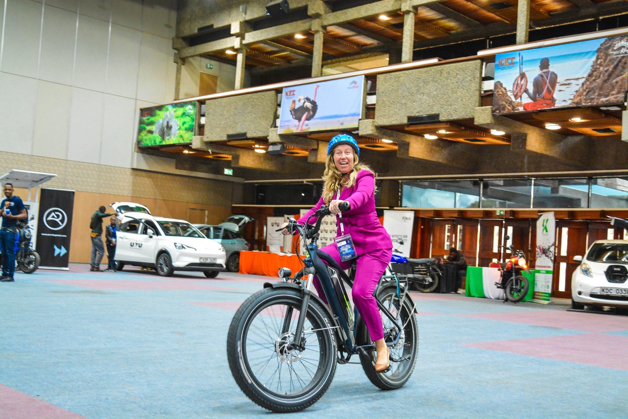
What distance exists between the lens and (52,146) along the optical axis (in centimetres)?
2533

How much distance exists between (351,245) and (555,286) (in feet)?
57.0

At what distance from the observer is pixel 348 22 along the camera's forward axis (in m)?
22.8

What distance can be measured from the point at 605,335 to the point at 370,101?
11226mm

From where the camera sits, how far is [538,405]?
4.55m

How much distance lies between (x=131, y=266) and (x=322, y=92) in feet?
32.5

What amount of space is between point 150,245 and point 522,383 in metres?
15.6

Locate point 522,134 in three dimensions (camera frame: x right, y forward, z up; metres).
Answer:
(5.52, 17.61, 1.99)

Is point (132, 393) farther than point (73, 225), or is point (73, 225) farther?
point (73, 225)

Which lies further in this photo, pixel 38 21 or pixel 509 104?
pixel 38 21

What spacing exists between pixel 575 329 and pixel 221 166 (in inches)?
888

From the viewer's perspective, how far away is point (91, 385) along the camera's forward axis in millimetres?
4398

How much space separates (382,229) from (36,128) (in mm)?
23218

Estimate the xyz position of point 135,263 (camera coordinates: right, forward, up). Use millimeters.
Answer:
(-5334, 19922, -1606)

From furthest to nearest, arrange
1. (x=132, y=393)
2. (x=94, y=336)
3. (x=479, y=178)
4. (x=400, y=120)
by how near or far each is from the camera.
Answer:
(x=479, y=178) → (x=400, y=120) → (x=94, y=336) → (x=132, y=393)

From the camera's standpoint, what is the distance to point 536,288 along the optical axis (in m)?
16.9

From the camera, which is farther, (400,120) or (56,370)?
(400,120)

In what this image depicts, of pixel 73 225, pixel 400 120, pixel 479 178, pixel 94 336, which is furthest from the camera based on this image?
pixel 73 225

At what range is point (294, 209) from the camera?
28.2 metres

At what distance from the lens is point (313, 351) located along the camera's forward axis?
4238mm

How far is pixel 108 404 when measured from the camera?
12.8 ft

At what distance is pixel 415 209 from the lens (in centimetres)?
2328

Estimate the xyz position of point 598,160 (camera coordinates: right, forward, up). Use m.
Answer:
(8.18, 19.14, 1.41)
